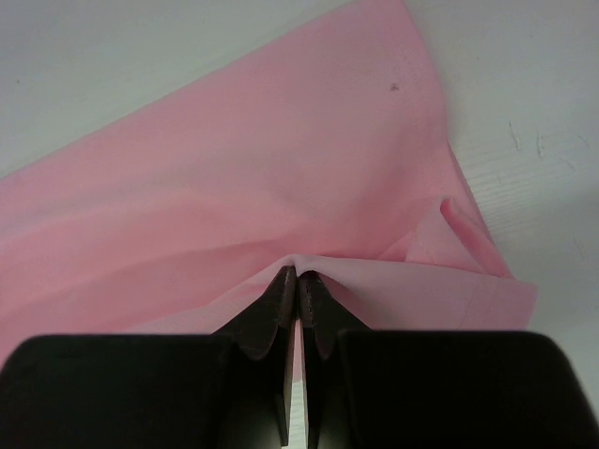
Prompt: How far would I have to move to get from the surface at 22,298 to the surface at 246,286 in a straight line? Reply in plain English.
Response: Roughly 5.6 in.

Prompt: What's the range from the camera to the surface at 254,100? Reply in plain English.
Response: Roughly 7.8 in from the viewpoint.

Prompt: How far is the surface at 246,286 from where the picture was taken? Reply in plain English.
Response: Approximately 8.0 in.

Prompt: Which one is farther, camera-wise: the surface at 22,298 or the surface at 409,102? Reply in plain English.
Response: My answer is the surface at 22,298.

